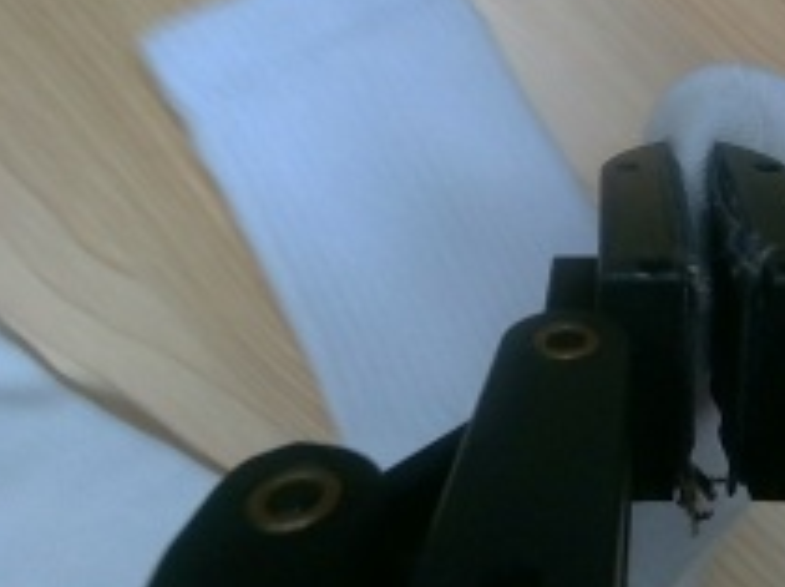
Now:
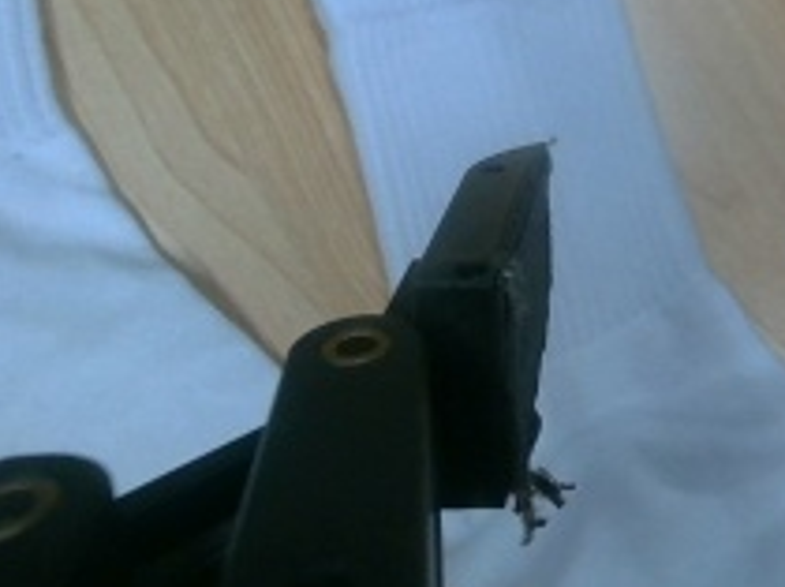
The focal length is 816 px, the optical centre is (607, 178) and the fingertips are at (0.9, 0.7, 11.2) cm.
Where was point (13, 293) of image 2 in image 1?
out of view
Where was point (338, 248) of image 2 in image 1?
[248, 333]
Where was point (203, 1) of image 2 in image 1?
[58, 113]
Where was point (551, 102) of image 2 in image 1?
[435, 138]
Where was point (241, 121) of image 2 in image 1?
[121, 227]
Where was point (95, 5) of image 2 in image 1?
out of view
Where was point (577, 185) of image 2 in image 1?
[480, 216]
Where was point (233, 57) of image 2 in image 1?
[100, 163]
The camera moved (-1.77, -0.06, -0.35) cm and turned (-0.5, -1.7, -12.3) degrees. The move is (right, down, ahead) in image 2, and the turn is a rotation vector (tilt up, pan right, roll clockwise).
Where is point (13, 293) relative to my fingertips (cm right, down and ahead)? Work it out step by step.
In image 1: out of view, so can't triangulate
Estimated depth ≈ 16.2 cm
Right of the camera = (x - centre x) × depth / focal length = (13 - 607) × 16.2 / 816 = -11.8 cm
Down from the camera = (y - centre y) × depth / focal length = (293 - 178) × 16.2 / 816 = 2.3 cm
From the fingertips = (right, down, depth) - fingertips = (-11.8, 2.3, 16.2) - (0.9, 0.7, 11.2) = (-12.7, 1.6, 5.0) cm
Between the fingers? no
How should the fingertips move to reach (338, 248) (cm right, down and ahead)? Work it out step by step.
In image 1: (248, 333)
Lens distortion: small
With the camera's turn undone = (248, 333) rotated by (0.5, 1.7, 12.3) degrees = (253, 247)
Parallax in x = 253 - 338 = -85 px
Pixels from centre = 253 - 607 = -354 px
Depth = (focal length × move right - pixels from centre × move ahead) / parallax = (816 × (-1.77) - (-354) × (-0.35)) / (-85) = (-1444.32 - 123.9) / (-85) = -1568.22 / (-85) = 18.4 cm
Right of the camera = (x - centre x) × depth / focal length = (338 - 607) × 18.4 / 816 = -6.1 cm
Down from the camera = (y - centre y) × depth / focal length = (248 - 178) × 18.4 / 816 = 1.6 cm
From the fingertips = (right, down, depth) - fingertips = (-6.1, 1.6, 18.4) - (0.9, 0.7, 11.2) = (-7.0, 0.9, 7.2) cm
Between the fingers? no
